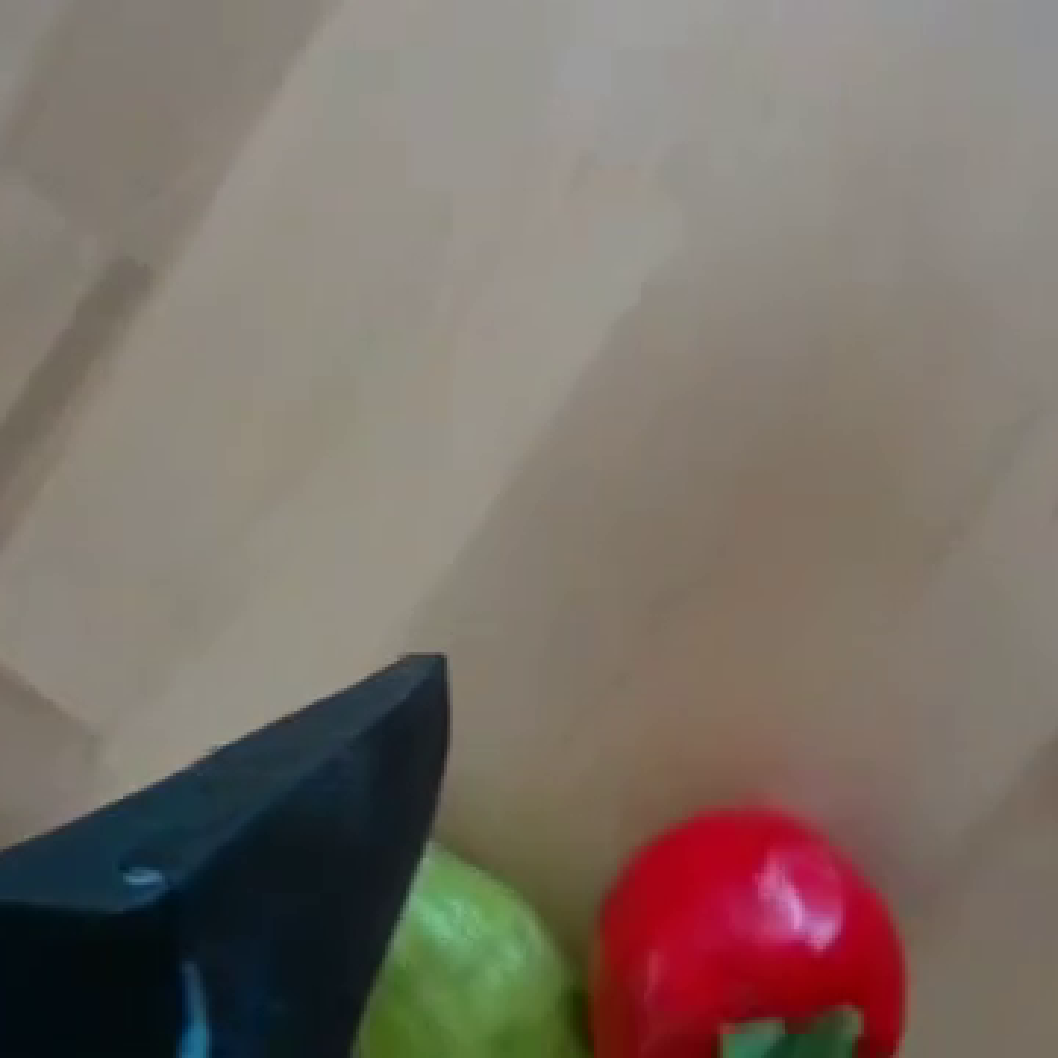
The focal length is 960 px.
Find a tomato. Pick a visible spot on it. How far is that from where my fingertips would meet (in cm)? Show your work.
Where the fingertips would meet: at (737, 705), depth ≈ 11.0 cm
Tomato: at (747, 938), depth ≈ 19.0 cm
Forward = object depth - fingertip depth = 19.0 - 11.0 = 8.0 cm
Right of the fingertips ≈ 1.0 cm
Down from the fingertips ≈ 6.1 cm
Distance = √(forward² + right² + down²) = √(8.0² + 1.0² + 6.1²) = 10.1 cm
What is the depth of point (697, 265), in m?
0.219
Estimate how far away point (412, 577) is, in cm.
23.2
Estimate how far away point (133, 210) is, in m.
0.220
